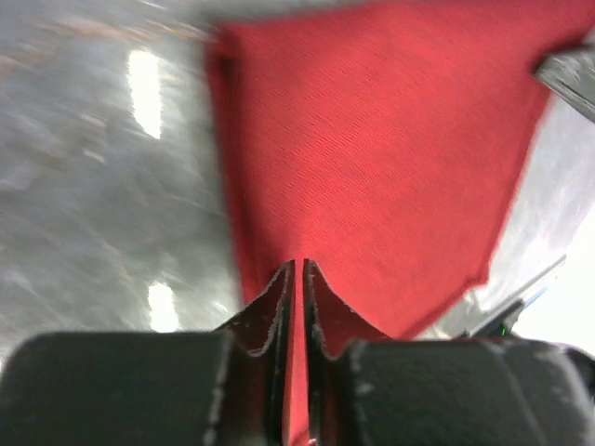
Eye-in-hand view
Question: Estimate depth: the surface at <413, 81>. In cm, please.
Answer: 16.4cm

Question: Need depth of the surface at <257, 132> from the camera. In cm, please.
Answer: 12.6cm

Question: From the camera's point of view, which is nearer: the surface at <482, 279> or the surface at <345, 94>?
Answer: the surface at <345, 94>

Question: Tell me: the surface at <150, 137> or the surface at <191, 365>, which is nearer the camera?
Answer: the surface at <191, 365>

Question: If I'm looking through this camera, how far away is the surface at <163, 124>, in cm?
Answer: 10.7cm

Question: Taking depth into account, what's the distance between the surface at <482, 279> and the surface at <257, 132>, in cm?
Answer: 31.6cm

